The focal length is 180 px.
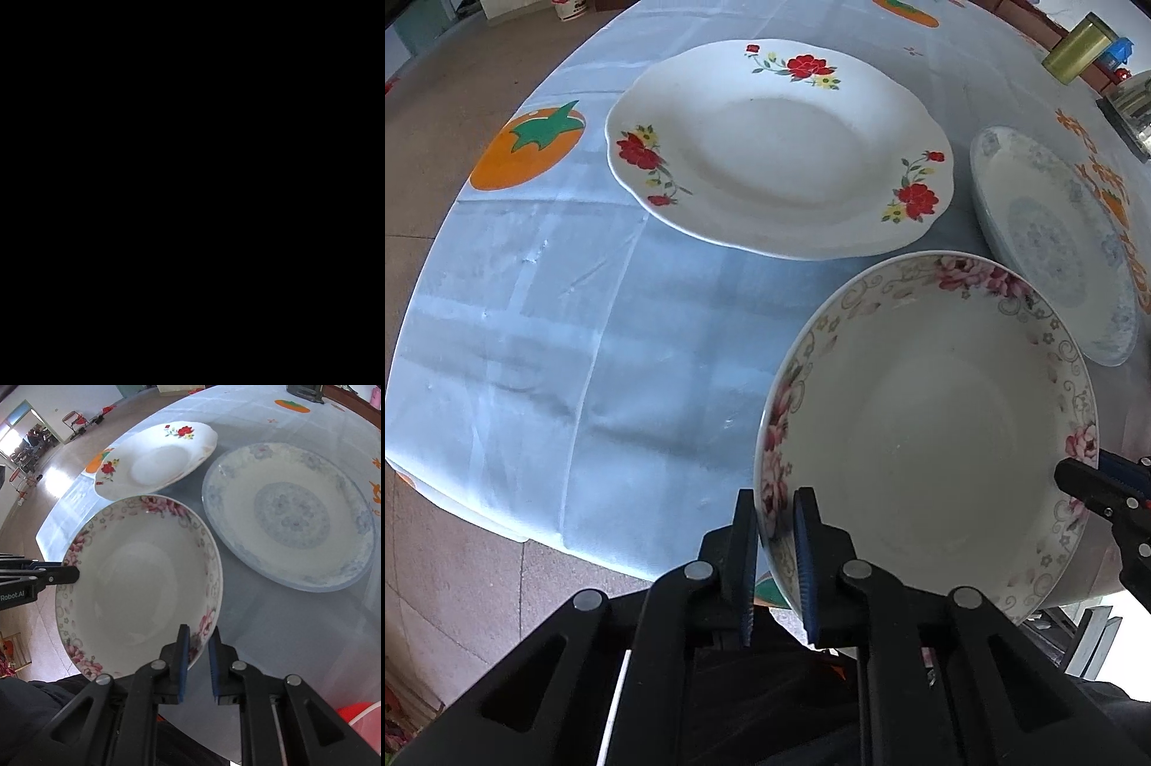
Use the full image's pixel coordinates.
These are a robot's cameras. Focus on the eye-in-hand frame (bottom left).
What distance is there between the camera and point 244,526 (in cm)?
15.2

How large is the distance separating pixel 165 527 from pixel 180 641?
0.103m

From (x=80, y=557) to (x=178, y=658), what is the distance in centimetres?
15.7

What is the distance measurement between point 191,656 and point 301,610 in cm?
9.8

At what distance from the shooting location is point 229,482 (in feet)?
0.527

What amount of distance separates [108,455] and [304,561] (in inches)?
11.93

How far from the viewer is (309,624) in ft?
0.403

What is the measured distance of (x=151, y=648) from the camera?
14.1 centimetres

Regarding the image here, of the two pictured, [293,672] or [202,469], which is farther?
[202,469]

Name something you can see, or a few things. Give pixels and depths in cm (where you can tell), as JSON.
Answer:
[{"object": "pink plastic bowl", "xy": [375, 722]}, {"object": "wide pale blue patterned plate", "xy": [290, 514], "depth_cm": 14.9}]

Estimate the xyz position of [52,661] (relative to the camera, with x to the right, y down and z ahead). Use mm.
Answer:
(-1284, 761, 1142)

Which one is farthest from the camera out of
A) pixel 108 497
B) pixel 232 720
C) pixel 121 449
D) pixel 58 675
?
pixel 58 675

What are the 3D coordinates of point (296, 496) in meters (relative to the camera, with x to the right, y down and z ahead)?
(0.109, -0.085, 0.152)

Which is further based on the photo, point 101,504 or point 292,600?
point 101,504

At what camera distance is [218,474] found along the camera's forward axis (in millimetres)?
154

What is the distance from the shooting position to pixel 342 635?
111 millimetres

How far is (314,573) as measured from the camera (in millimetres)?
124

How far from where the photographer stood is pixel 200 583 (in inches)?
5.53
